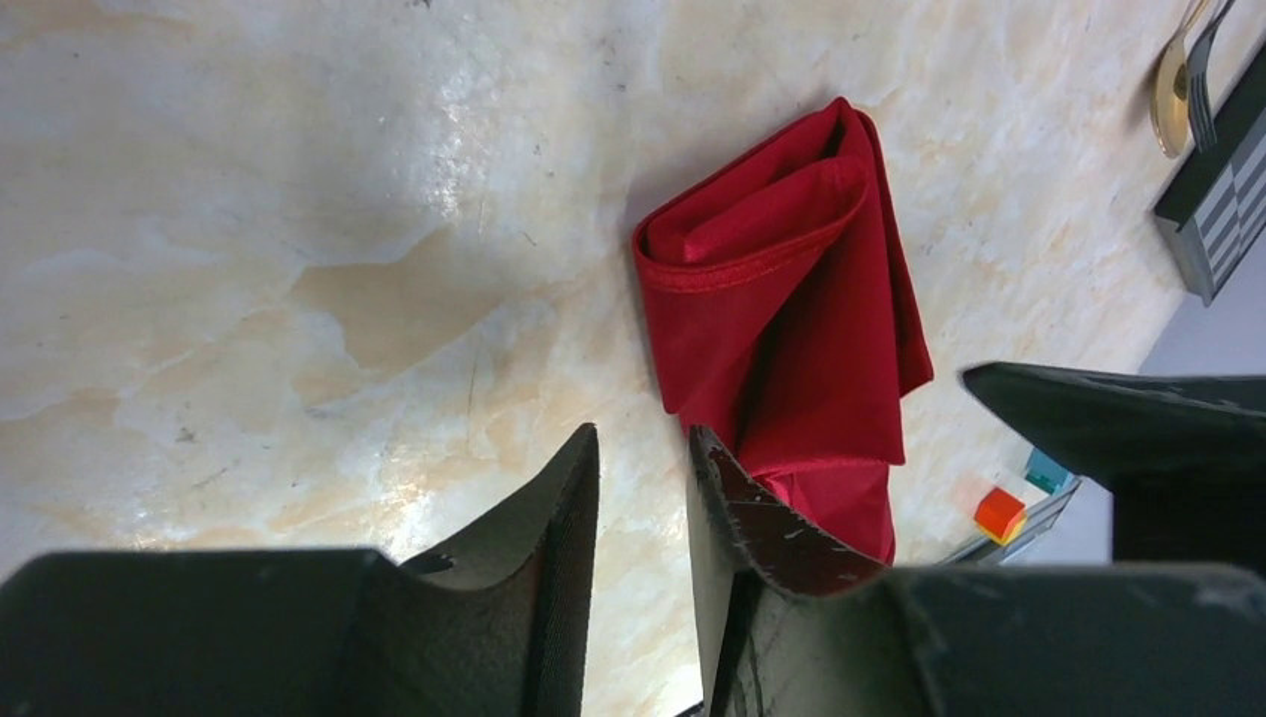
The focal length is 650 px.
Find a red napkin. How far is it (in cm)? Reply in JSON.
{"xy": [789, 350], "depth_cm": 17.7}
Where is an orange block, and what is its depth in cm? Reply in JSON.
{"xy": [999, 514], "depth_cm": 52.3}
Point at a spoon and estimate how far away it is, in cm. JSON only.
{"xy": [1171, 70], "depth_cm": 31.1}
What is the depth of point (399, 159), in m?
0.118
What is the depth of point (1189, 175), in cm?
41.1
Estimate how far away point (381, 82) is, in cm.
11.0
